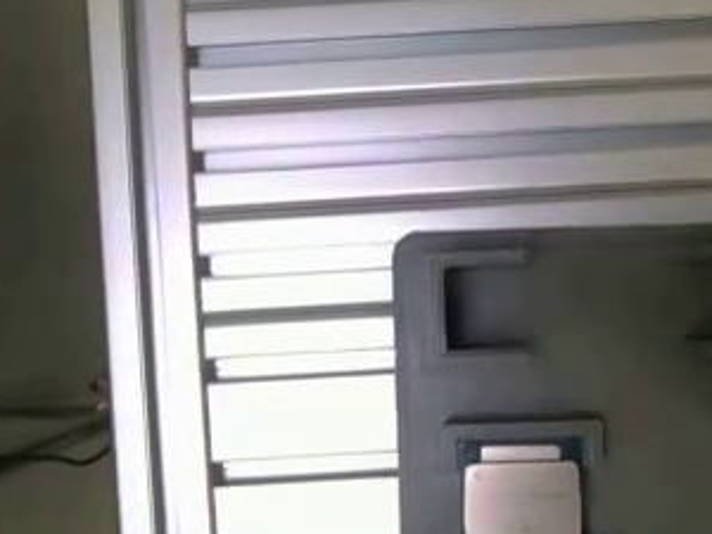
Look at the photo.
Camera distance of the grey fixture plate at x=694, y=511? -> 13 inches
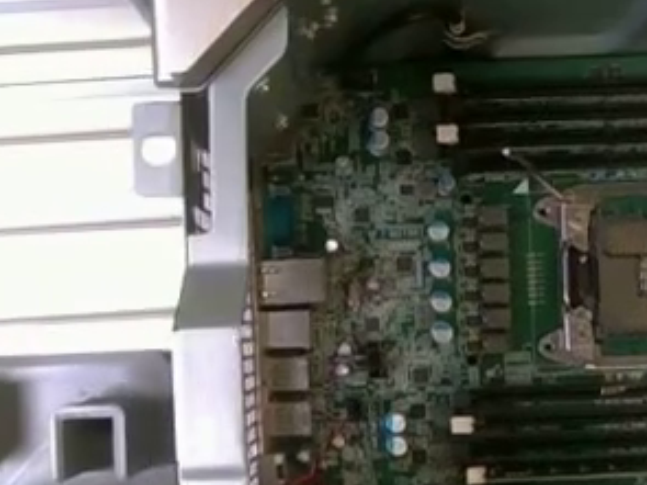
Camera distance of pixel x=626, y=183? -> 14 inches
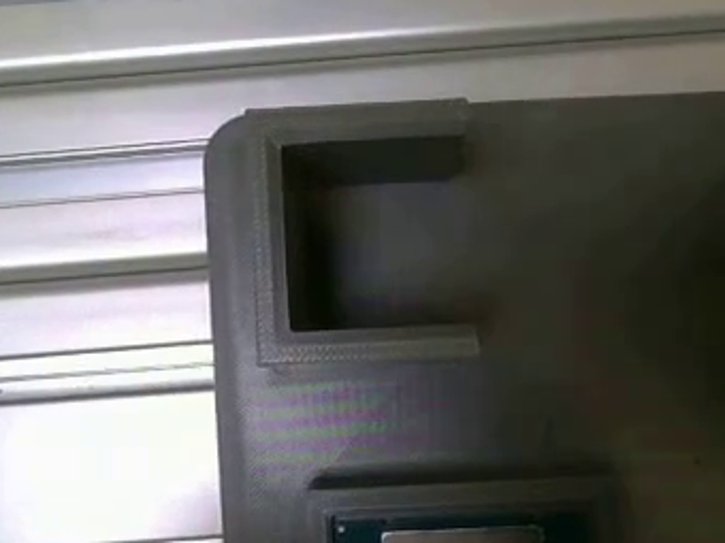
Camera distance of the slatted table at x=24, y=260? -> 7 inches
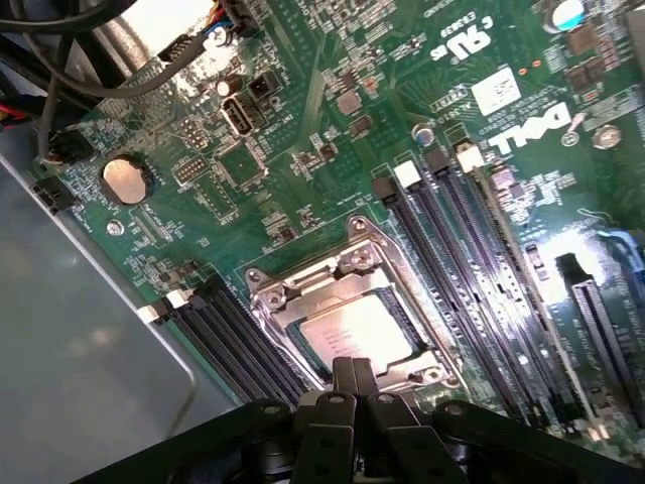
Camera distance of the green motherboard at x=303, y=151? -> 6 inches
